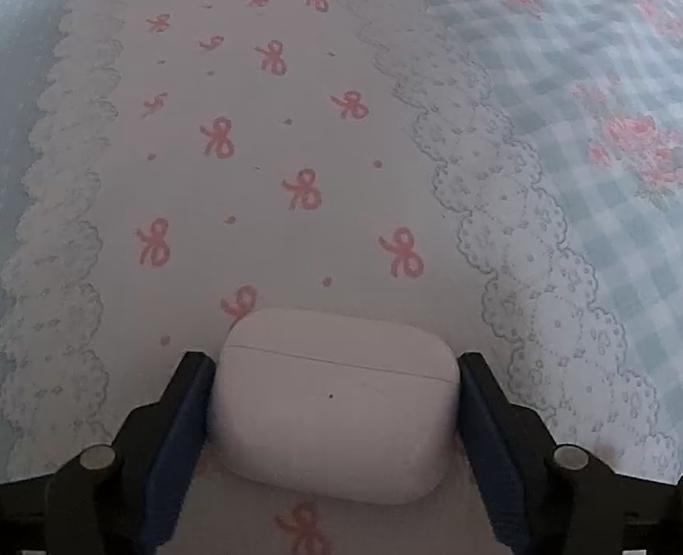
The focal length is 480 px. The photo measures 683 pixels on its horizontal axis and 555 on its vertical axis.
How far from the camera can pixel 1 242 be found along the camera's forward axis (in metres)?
0.14

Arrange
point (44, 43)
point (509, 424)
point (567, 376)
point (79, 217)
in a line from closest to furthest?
1. point (509, 424)
2. point (567, 376)
3. point (79, 217)
4. point (44, 43)

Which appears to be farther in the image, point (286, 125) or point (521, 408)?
point (286, 125)

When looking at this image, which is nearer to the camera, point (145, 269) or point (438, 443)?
point (438, 443)

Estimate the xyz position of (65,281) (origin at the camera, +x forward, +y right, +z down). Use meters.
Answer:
(0.129, -0.084, 0.003)

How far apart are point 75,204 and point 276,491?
111 mm

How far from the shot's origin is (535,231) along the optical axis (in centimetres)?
13.6

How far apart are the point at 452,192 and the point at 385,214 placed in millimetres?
23

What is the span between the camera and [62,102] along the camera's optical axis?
0.16 metres

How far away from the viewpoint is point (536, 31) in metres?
0.18

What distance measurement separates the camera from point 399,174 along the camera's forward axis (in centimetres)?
14.5

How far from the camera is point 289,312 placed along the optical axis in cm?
11.3

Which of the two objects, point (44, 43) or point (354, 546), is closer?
point (354, 546)

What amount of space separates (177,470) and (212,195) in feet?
0.29

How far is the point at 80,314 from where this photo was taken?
0.411ft

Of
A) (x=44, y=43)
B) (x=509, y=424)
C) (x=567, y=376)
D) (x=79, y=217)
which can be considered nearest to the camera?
(x=509, y=424)

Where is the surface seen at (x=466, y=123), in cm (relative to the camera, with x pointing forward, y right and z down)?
(15.5, 4.4, -5.2)

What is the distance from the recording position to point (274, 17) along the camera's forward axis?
0.18 metres

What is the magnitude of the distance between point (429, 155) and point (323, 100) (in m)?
0.04

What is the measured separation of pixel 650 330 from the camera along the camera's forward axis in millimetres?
122

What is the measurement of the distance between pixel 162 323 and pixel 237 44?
0.387 feet

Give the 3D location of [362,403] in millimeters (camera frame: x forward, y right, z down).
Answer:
(98, 4, 27)

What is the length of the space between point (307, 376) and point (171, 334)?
4.6cm
